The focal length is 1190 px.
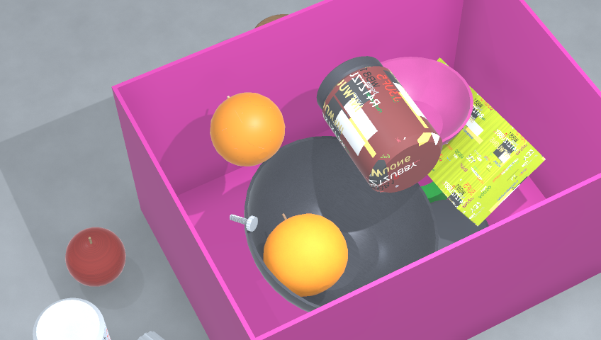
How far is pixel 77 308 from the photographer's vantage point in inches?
43.32

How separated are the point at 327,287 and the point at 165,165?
0.247 m

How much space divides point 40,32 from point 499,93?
55.8cm

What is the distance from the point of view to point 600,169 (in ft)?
3.807

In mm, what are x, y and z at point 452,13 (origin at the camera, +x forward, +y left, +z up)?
(1295, -165, 171)

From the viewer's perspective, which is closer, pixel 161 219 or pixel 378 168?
pixel 378 168

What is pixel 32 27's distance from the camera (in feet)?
4.755

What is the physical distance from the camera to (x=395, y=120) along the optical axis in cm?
108.9

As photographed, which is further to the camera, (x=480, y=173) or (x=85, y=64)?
(x=85, y=64)

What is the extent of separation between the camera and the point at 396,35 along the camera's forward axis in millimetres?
1275

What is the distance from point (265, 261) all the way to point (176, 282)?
0.176 m

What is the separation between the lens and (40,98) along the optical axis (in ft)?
4.556

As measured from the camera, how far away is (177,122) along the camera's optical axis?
3.954 ft

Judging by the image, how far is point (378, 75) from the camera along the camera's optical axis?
1124mm

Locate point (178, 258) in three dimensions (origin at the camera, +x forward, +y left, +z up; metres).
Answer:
(1.183, 0.121, -0.088)

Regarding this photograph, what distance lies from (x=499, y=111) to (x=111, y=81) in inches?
17.78

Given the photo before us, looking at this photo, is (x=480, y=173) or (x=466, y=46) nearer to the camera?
(x=480, y=173)
